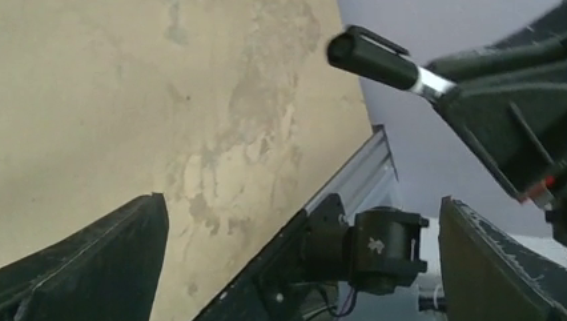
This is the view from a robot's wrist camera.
depth excess of pixel (x=11, y=91) over pixel (x=513, y=37): 172 millimeters
further back: pixel (x=344, y=151) or pixel (x=505, y=279): pixel (x=344, y=151)
pixel (x=19, y=132) rearward offset from pixel (x=495, y=261): 321 millimeters
